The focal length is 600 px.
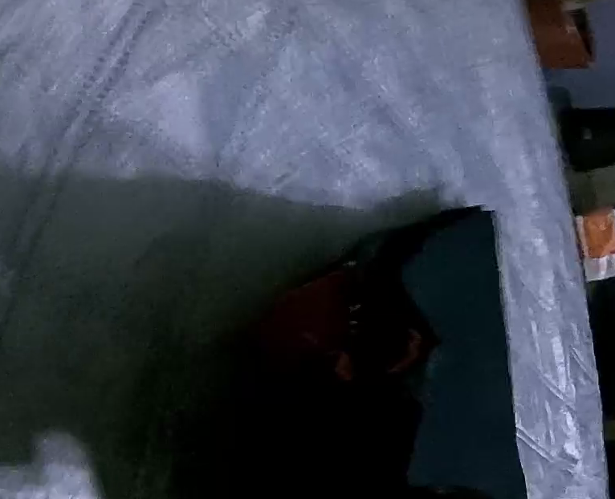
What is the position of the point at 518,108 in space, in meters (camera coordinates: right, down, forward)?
(0.127, -0.090, 0.350)

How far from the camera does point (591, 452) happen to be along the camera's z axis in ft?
1.35

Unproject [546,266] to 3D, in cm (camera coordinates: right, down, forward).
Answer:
(14.7, 0.8, 35.3)

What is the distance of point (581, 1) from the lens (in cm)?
78.1

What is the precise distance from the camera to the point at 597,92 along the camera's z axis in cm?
106.9

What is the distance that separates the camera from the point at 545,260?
0.35 m

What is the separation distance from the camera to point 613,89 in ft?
3.44

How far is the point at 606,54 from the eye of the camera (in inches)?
40.71

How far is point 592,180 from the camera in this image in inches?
39.66

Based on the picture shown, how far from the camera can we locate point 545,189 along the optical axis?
0.37 m

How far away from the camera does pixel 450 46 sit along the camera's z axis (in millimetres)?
282
